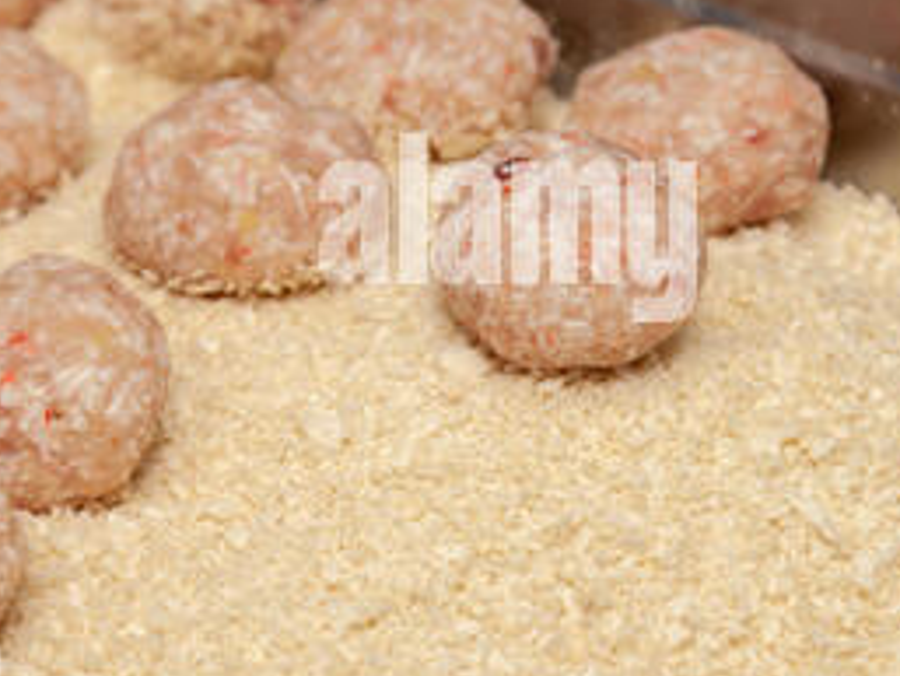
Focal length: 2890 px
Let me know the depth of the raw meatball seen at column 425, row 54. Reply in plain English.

The raw meatball seen at column 425, row 54 is at a depth of 565 millimeters.

